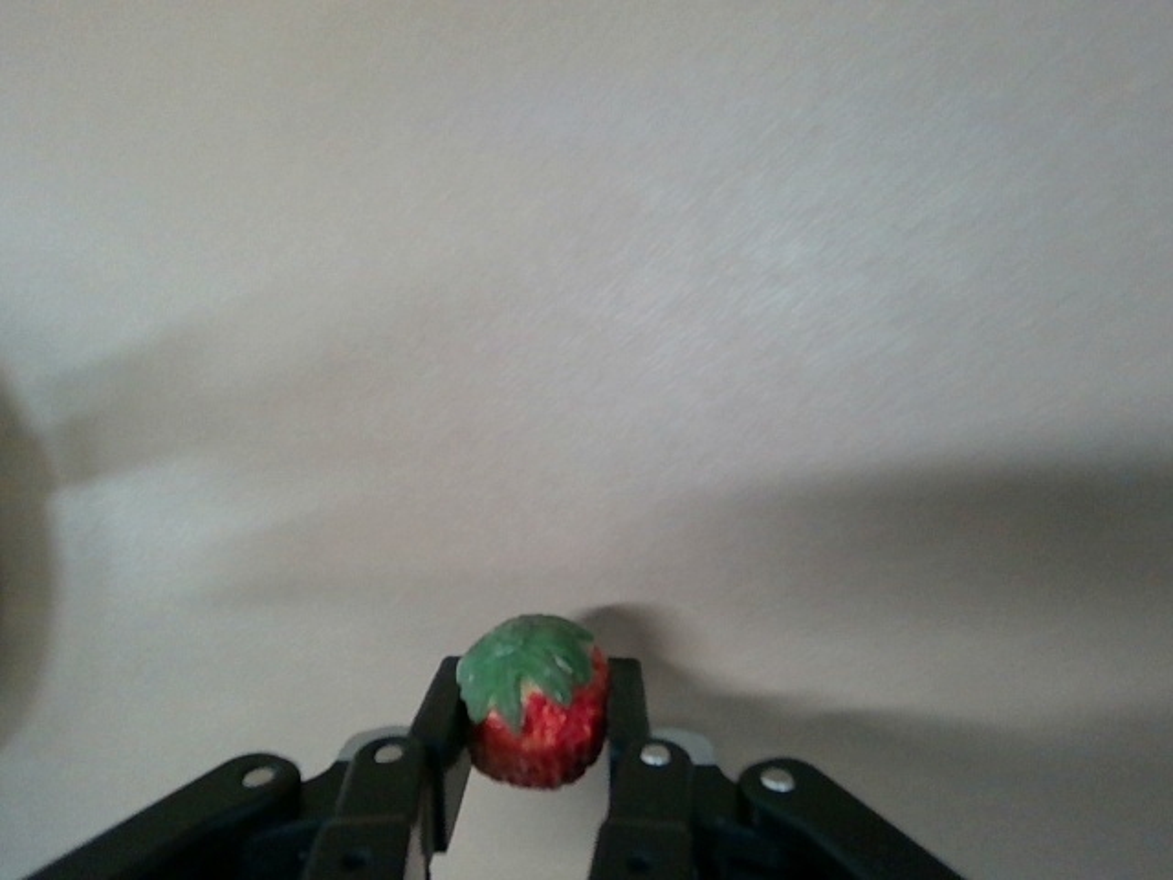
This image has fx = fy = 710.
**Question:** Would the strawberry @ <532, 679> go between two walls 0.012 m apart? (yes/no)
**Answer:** No.

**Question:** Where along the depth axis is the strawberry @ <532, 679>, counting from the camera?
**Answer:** 0.125 m.

